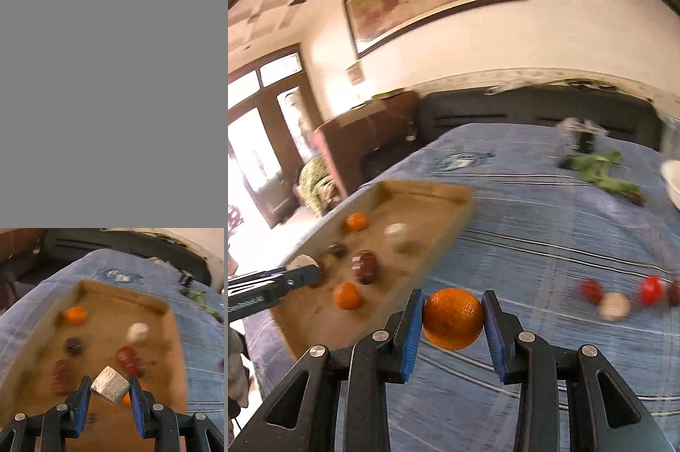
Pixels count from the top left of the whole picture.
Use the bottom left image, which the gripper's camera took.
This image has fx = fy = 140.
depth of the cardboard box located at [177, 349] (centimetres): 21.0
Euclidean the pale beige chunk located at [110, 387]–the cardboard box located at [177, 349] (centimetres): 15.4
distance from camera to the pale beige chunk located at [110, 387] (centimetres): 9.9
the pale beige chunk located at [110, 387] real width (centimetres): 2.6
